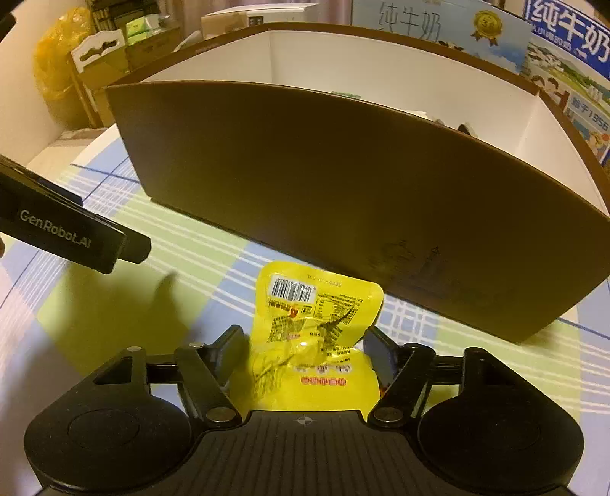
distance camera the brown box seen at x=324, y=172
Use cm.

13.0 centimetres

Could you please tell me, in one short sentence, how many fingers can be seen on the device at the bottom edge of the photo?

There are two fingers.

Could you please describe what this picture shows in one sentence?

A black robotic gripper is positioned around a yellow packet on a checked tablecloth, in front of a large open-topped brown box with a white interior.

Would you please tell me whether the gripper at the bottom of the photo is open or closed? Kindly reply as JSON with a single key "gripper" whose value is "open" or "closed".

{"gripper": "open"}

